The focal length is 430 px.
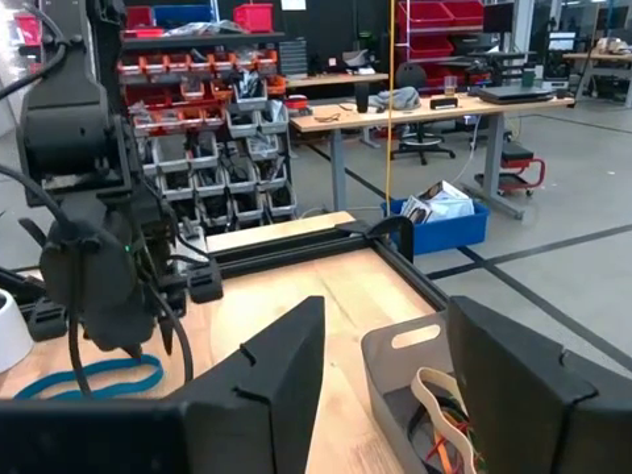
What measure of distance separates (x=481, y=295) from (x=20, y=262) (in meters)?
2.771

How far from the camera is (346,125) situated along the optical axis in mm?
2344

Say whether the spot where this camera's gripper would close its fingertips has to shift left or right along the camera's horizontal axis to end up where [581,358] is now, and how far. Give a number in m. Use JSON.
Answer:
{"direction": "right", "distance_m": 0.027}

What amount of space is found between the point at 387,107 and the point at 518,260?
1.176 m

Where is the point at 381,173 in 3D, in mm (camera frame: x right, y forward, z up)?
(605, 3903, 587)

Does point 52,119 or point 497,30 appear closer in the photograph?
point 52,119

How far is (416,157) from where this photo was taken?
417.4 cm

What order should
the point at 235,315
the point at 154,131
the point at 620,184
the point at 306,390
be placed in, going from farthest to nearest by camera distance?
1. the point at 620,184
2. the point at 154,131
3. the point at 235,315
4. the point at 306,390

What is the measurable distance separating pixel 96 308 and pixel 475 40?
5147 mm

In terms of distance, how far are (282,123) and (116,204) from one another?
2006mm

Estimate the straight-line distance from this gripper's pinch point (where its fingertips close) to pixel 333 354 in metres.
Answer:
0.426

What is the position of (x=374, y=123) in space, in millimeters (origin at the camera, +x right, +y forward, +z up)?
(330, 2365, 634)

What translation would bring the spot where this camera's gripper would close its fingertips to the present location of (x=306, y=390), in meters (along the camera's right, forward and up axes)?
(-0.020, -0.027, -0.010)

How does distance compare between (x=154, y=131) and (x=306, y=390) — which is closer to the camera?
(x=306, y=390)

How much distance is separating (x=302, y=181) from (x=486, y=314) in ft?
12.415

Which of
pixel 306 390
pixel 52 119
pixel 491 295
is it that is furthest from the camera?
pixel 491 295

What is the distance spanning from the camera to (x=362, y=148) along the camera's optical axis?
473.1cm

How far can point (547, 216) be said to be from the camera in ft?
9.092

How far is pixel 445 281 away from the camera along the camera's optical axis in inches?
86.37

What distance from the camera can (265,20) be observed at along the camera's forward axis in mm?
2138

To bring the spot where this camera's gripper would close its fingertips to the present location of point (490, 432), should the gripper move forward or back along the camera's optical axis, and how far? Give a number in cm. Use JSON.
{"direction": "back", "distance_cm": 2.9}

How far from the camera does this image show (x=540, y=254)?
7.673 ft

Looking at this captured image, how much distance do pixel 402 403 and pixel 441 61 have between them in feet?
15.858

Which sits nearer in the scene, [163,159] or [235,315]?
[235,315]

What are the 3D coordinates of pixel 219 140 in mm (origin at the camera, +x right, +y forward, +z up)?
(-523, 2370, 528)

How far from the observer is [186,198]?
2.357 metres

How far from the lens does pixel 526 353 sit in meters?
0.070
